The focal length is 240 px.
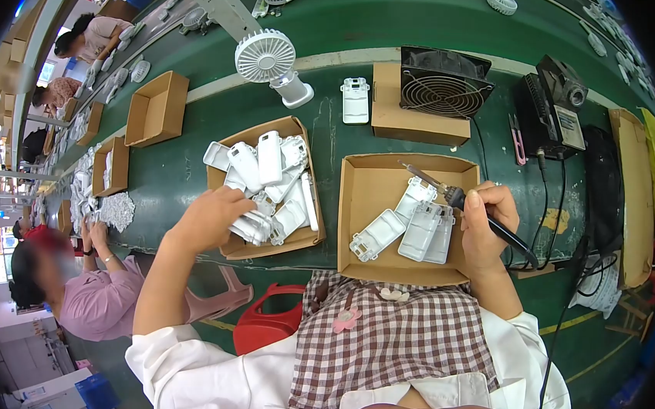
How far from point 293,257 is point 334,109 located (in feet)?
0.95

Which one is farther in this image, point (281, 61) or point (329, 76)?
point (329, 76)

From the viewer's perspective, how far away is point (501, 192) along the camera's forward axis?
8.04 inches

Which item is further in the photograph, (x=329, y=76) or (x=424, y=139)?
(x=329, y=76)

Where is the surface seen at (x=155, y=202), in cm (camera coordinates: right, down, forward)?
(-47.3, -1.4, 53.1)

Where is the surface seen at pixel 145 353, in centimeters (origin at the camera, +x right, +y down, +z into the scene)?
(-23.8, 19.2, 19.4)

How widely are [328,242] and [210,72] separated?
1.748ft

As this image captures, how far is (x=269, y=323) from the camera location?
77.6cm

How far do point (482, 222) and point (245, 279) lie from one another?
1.23 m

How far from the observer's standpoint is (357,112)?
1.333 ft

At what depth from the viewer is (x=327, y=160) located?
1.398ft

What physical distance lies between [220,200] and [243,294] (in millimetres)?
1009

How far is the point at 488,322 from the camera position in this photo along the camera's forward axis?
21.4cm

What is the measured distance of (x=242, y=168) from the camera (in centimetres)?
40.4

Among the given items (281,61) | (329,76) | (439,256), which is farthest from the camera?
(329,76)

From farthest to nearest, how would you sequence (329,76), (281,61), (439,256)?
(329,76)
(439,256)
(281,61)

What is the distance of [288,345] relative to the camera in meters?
0.25

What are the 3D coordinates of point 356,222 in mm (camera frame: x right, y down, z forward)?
(50, 32, 409)

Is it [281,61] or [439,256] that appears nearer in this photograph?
[281,61]

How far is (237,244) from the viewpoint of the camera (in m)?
0.46

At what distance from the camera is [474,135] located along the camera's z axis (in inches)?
14.64

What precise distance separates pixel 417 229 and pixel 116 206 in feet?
2.83

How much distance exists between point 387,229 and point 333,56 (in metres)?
0.36
